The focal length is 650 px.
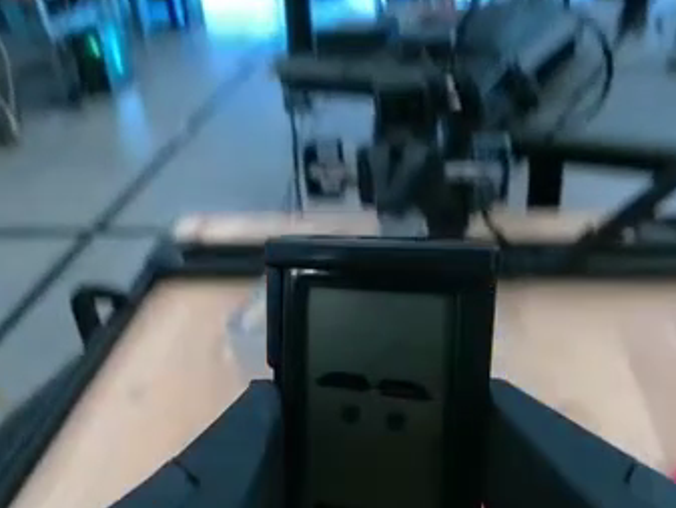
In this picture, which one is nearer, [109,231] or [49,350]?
[49,350]

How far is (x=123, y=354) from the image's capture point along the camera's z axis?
0.70 metres

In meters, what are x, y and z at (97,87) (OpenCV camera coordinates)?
(-1.732, -1.191, 4.663)

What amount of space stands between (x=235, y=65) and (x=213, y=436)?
16.787 ft

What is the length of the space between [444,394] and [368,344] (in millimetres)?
14

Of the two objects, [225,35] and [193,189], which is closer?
[193,189]

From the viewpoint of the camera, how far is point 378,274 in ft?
0.32

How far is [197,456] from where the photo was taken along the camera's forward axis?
7.4 cm

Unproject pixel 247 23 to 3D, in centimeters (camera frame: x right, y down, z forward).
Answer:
(-73.7, -185.9, 532.7)

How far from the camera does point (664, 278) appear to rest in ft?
2.48

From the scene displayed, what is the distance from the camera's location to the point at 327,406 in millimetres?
98

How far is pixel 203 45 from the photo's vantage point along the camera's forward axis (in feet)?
17.86

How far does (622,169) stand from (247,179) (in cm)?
242.1

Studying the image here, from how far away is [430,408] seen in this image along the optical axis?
9.7 centimetres

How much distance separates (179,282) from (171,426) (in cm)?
26.6

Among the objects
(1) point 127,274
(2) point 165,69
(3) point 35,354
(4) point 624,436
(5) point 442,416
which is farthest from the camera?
(2) point 165,69

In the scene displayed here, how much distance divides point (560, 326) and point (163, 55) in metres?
5.25

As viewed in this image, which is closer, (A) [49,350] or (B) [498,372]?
(B) [498,372]

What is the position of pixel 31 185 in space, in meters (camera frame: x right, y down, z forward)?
(-1.595, -0.352, 3.331)

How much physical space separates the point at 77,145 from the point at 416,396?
4055 millimetres

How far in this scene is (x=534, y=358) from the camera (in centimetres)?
65.4

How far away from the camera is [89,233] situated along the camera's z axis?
2808 millimetres

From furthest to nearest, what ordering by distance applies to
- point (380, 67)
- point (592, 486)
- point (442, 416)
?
point (380, 67)
point (442, 416)
point (592, 486)
